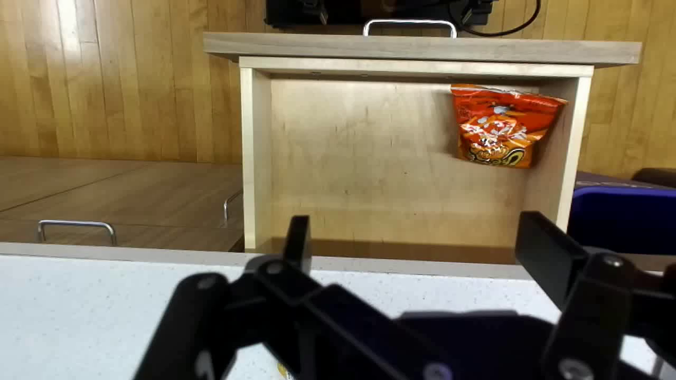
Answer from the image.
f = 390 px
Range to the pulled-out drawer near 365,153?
515 millimetres
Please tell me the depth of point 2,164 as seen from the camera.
1069 millimetres
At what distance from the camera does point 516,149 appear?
451 millimetres
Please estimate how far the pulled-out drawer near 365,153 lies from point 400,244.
137 millimetres
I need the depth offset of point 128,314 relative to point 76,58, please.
-792 millimetres
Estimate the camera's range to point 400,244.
539 millimetres
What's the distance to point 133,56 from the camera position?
1193 millimetres
